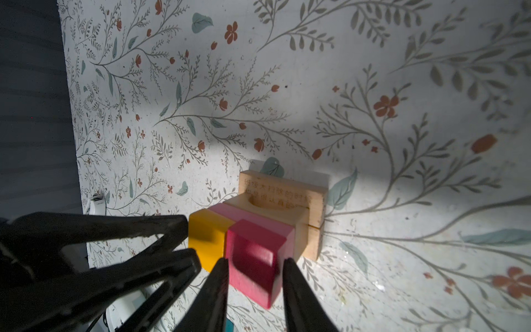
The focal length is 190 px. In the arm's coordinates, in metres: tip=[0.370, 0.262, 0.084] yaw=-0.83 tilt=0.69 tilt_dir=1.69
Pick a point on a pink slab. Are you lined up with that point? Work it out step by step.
Pink slab: pixel (255, 249)
Where the gripper would land, going straight down: (254, 268)
Error right in the image ~ 0.002 m
Error up in the image ~ 0.011 m
Image right, in the arm's axes = (cos(yaw), sin(yaw)) = (cos(-0.83), sin(-0.83)) = (0.675, -0.738)
Image up, in the arm's axes = (-sin(yaw), cos(yaw)) = (0.738, 0.675)
Move = error right * image right + error up * image up = 0.002 * (0.675, -0.738) + 0.011 * (0.738, 0.675) = (0.009, 0.006) m
Target = tip + move = (0.370, 0.262) + (0.009, 0.006) = (0.379, 0.268) m
Distance to move = sqrt(0.009**2 + 0.006**2) = 0.011 m
Lined up (within 0.02 m)? 0.011 < 0.02, so yes
